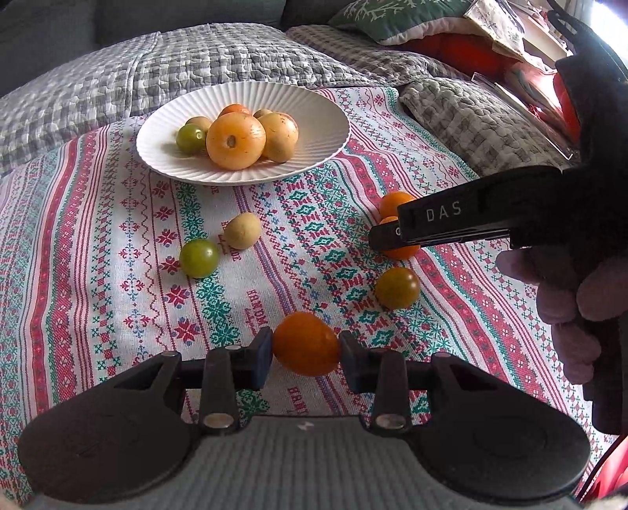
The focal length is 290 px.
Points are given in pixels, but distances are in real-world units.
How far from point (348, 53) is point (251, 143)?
About 17 inches apart.
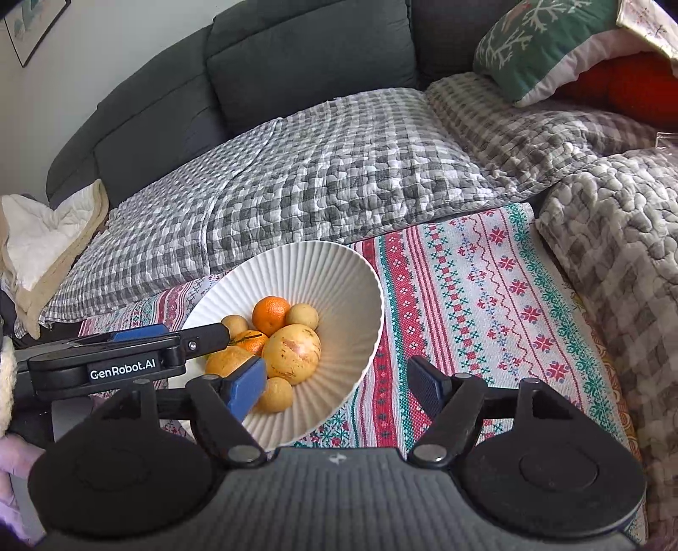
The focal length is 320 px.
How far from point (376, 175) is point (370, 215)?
About 2 inches apart.
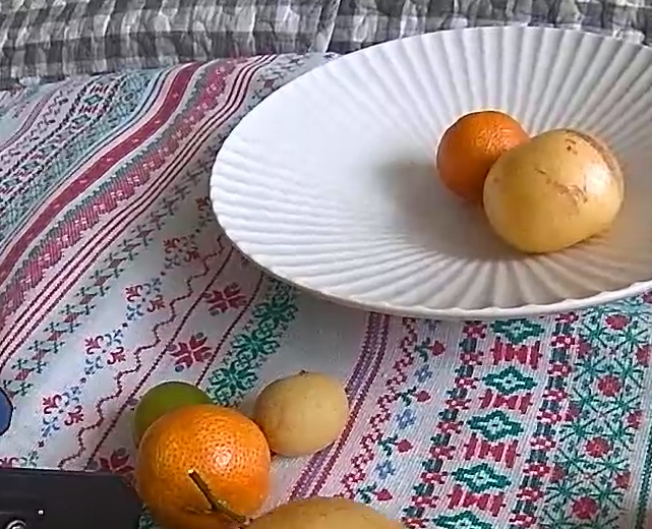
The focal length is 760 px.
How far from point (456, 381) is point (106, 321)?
About 5 inches apart.
